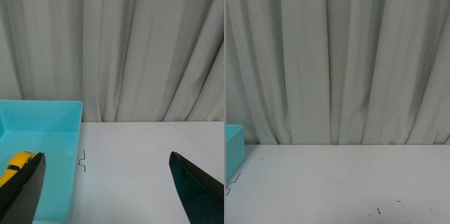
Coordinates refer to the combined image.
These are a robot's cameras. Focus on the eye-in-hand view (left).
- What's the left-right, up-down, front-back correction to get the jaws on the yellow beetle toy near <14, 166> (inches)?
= 6.2 to the left / 8.3 down / 7.7 forward
